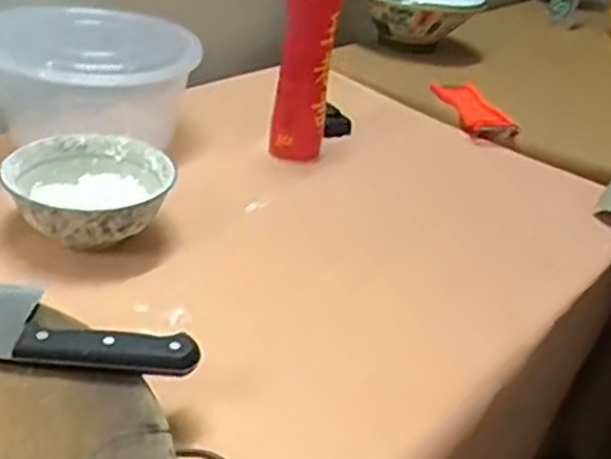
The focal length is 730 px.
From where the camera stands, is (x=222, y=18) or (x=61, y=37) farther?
(x=222, y=18)

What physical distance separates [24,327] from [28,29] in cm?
39.0

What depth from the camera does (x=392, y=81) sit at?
1.27m

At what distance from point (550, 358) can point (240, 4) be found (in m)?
0.71

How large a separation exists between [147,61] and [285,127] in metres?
0.17

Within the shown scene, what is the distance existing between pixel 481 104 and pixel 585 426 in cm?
45.8

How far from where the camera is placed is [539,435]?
3.292 feet

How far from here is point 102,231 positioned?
60.8 cm

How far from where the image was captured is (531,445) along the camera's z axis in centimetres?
101.0

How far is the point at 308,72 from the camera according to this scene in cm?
82.0

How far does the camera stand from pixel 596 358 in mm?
938

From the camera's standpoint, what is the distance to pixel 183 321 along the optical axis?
22.97 inches

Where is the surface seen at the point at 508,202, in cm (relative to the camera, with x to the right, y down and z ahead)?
(23.9, -3.2, 86.8)

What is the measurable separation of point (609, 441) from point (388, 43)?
2.360 feet

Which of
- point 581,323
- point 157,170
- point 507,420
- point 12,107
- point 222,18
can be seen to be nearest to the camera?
point 157,170

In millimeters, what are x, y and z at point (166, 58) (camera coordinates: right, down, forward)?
(-154, -189, 809)

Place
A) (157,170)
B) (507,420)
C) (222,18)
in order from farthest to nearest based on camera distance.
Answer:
(222,18) → (507,420) → (157,170)

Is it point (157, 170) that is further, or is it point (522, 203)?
point (522, 203)

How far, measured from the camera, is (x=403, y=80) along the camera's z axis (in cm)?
125.7

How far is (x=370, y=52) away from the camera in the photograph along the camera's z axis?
1.29m

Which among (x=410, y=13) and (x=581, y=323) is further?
(x=410, y=13)

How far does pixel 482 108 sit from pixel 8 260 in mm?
674

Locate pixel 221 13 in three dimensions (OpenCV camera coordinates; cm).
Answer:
(-13.8, -35.3, 119.0)
